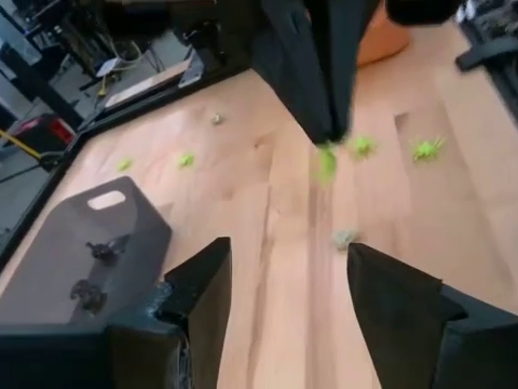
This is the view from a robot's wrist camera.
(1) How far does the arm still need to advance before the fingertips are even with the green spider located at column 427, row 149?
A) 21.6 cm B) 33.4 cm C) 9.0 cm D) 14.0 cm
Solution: A
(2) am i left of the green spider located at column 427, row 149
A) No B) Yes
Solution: B
